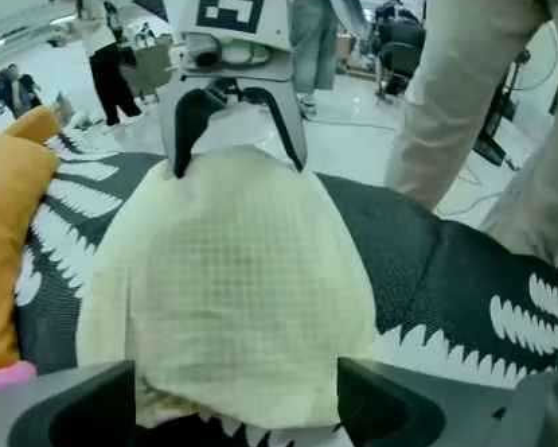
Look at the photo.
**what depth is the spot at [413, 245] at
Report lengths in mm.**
203mm

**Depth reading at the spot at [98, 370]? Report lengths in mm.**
51mm

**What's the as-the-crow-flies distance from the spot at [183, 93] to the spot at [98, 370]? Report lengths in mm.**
228mm

